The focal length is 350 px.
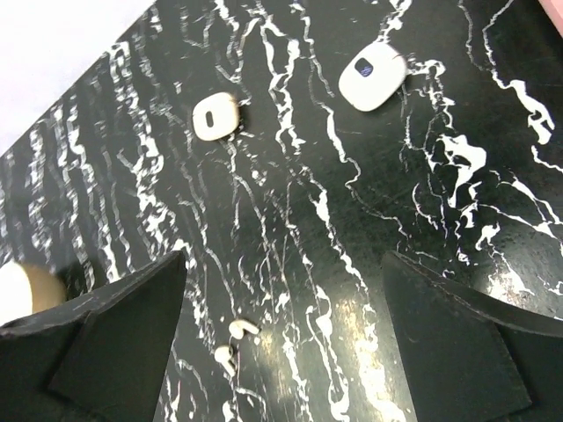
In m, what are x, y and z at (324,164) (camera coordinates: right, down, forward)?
(0.037, -0.047, 0.325)

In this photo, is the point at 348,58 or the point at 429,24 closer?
the point at 429,24

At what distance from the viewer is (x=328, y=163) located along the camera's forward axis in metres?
0.323

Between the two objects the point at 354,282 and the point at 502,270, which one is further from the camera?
the point at 354,282

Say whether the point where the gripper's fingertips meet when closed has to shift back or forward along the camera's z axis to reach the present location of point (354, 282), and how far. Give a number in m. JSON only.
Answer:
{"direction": "forward", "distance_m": 0.158}

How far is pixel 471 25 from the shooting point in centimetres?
26.7

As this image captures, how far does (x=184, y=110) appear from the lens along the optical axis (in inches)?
16.36

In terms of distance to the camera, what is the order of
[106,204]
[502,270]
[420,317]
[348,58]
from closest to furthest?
1. [420,317]
2. [502,270]
3. [348,58]
4. [106,204]

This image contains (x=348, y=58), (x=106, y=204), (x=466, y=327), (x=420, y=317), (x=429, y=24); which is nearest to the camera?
(x=466, y=327)

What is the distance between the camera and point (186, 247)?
40.7 cm

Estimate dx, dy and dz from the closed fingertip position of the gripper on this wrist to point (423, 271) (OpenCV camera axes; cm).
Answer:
(4.8, 0.0, -3.4)

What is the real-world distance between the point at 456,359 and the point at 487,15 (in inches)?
11.15

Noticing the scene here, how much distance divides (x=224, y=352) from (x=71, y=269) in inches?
12.14

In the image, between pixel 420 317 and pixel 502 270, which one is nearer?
pixel 420 317

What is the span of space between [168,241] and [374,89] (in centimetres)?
29.1

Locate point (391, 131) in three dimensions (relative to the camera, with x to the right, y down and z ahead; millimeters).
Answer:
(91, -72, 295)

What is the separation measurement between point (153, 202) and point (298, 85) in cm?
23.4

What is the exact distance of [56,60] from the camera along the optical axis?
0.485 meters

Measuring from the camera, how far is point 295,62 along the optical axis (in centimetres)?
34.3

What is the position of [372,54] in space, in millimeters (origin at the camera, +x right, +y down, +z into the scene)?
(72, -132, 282)

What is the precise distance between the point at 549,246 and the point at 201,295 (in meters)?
0.328

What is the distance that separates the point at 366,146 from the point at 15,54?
0.485 meters

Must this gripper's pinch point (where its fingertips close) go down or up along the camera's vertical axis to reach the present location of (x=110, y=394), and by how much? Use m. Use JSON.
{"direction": "down", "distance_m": 0.027}

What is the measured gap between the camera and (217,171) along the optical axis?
15.25 inches

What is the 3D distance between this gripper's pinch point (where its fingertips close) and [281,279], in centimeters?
19.9

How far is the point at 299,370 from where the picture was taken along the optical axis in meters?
0.331

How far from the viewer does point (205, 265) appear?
39.2 centimetres
